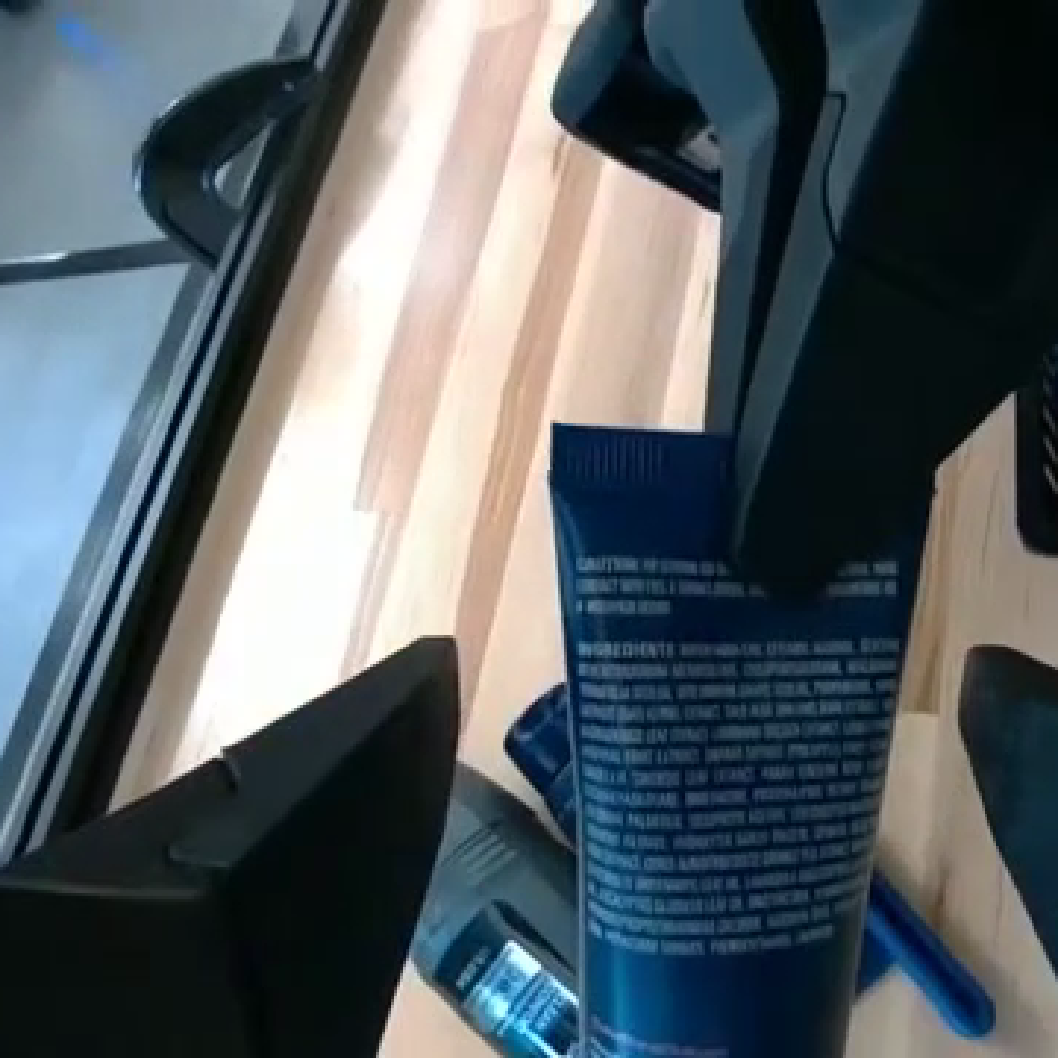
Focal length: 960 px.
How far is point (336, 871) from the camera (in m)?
0.073
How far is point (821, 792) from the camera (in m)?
0.102
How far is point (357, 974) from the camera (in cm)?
7.8
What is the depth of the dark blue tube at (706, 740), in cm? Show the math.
Real size: about 3.5 cm
Opposite edges: (571, 740), (889, 740)
Size in pixels = 889 - 571 = 318 px
Distance = focal length * real size / size in pixels = 960 * 3.5 / 318 = 10.6 cm
